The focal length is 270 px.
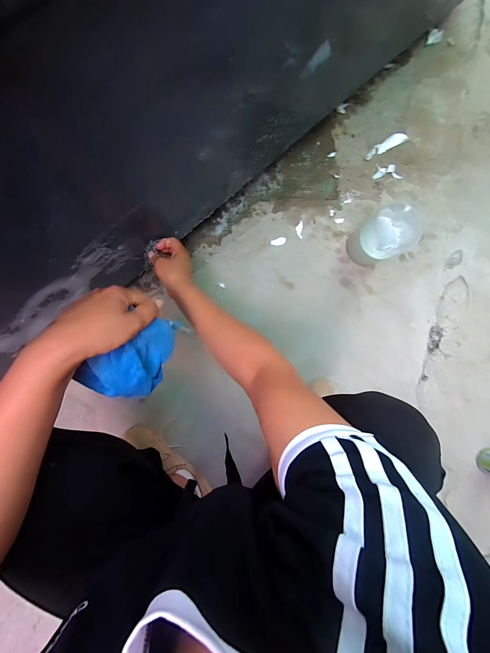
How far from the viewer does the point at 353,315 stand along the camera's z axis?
0.708m

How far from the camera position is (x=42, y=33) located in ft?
1.314

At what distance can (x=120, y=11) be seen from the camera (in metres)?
0.469

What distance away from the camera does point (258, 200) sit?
0.683m

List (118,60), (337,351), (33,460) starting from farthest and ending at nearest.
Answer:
(337,351) > (118,60) > (33,460)

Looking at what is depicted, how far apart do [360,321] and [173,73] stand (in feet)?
2.333

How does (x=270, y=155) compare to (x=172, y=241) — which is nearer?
(x=172, y=241)

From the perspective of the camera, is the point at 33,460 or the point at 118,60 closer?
the point at 33,460

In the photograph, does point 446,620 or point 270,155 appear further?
point 270,155

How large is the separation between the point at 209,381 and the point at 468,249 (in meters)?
0.786

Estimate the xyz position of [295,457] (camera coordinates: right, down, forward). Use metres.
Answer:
(0.042, 0.108, 0.219)

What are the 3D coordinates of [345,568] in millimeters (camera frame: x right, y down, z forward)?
(51, 122, 134)

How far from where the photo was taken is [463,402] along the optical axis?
0.691m

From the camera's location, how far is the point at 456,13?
0.746 m

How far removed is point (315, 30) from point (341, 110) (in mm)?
211

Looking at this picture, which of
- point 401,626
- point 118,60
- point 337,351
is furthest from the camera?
point 337,351

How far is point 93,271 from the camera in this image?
1.406ft

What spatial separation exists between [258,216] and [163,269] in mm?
332

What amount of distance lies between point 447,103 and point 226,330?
945mm

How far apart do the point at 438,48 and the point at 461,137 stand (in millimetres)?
265

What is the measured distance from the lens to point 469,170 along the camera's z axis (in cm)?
74.5

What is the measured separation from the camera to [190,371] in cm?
68.5

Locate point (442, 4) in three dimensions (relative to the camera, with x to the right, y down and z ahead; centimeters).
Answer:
(47.0, -76.7, 63.1)
